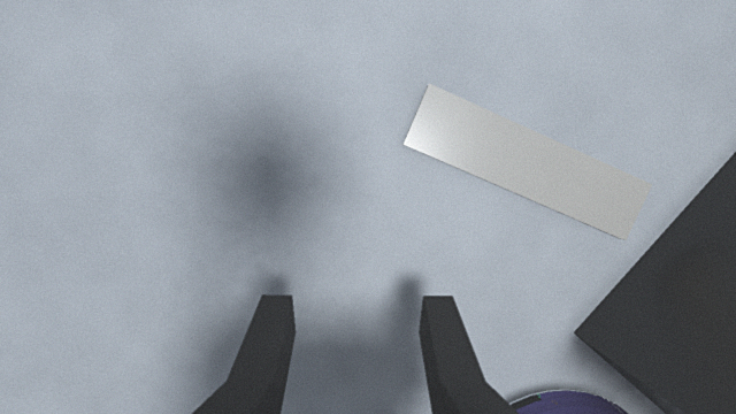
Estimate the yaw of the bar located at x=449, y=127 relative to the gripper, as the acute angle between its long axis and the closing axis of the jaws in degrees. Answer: 22
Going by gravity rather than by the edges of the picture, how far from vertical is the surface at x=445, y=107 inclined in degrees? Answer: 90
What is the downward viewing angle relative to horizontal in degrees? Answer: 83
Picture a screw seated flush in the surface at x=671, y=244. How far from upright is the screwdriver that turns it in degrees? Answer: 90
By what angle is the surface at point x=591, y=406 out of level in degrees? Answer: 90
